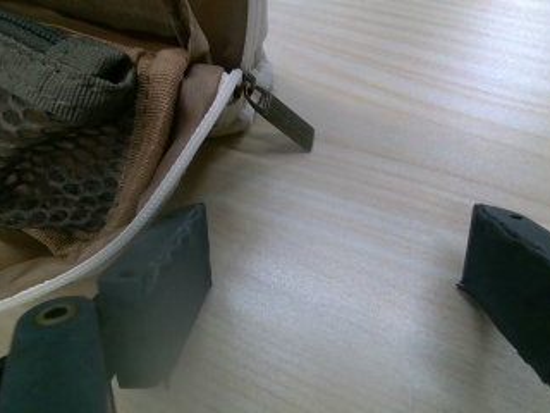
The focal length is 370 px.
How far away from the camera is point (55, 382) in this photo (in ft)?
0.153

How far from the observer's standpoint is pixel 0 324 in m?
0.126

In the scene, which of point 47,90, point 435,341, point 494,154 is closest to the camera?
point 47,90

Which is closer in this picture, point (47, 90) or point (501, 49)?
point (47, 90)

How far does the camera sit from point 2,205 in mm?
90

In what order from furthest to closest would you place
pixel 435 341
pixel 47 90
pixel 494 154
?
pixel 494 154 → pixel 435 341 → pixel 47 90

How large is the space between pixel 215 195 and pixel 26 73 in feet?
0.211

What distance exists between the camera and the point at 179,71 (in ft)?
0.307

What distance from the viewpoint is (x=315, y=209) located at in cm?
12.3

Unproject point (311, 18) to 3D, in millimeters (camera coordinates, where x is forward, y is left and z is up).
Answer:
(169, -17, 86)

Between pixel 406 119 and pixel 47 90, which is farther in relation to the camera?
pixel 406 119

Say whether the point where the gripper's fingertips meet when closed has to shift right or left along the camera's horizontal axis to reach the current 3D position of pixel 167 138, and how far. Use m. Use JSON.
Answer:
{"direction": "left", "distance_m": 0.044}

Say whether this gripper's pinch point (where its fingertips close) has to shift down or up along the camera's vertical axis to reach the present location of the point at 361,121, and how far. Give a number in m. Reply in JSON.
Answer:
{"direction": "up", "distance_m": 0.039}

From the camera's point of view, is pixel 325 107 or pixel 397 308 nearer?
pixel 397 308

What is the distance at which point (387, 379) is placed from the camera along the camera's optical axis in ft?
0.327

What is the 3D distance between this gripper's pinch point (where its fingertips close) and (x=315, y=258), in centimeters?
1.2

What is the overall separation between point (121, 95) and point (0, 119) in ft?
0.074

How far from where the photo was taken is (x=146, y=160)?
0.300 ft

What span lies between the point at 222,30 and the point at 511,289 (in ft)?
0.324

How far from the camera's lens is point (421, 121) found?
137mm

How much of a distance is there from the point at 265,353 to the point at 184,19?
0.305ft

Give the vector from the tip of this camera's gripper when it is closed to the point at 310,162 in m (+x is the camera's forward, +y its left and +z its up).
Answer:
(0.021, 0.005, 0.022)

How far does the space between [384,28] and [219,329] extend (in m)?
0.143

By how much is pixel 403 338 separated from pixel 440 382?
0.015 m

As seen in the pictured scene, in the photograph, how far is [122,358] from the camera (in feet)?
0.219

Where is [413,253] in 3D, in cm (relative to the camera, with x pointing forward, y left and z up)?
(11.5, -4.4, -1.5)

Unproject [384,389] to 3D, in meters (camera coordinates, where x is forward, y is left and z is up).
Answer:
(0.099, -0.030, -0.050)
